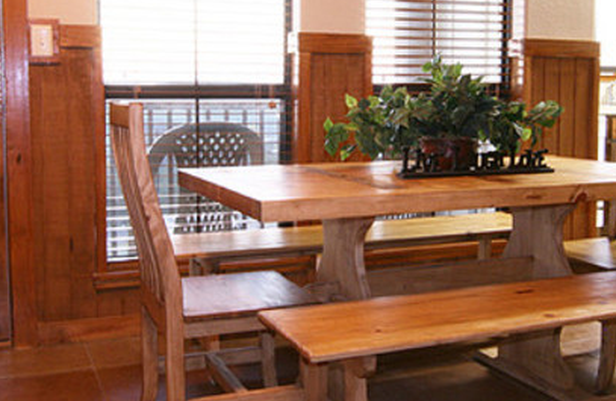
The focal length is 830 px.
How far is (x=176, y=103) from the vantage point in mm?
3607

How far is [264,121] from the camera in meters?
3.77

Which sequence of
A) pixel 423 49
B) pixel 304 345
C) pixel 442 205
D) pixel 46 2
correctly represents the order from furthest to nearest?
pixel 423 49, pixel 46 2, pixel 442 205, pixel 304 345

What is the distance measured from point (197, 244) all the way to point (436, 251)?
142 centimetres

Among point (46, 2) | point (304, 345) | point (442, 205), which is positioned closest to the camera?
point (304, 345)

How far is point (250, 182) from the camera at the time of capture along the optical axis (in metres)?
2.44

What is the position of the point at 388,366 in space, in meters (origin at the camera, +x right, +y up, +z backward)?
(0.30, -0.61, -3.08)

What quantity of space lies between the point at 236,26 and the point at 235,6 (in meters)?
0.08

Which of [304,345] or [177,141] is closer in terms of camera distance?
[304,345]

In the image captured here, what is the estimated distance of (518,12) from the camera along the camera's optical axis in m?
4.08

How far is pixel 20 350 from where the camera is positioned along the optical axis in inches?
135

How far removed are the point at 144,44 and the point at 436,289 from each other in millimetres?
1691

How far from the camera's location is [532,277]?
2.75 m

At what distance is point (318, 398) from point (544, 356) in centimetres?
92

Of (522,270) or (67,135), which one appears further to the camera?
(67,135)

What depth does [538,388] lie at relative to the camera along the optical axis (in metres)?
2.73

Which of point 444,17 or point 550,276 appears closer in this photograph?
point 550,276

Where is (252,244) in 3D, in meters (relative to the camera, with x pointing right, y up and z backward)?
(-0.20, -0.16, -3.08)

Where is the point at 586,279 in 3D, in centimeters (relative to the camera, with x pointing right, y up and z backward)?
(82, -23, -242)

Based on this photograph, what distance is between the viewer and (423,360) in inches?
124

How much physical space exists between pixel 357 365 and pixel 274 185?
0.67 meters

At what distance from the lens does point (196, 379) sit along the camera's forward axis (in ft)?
10.0

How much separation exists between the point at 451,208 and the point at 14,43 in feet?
6.42
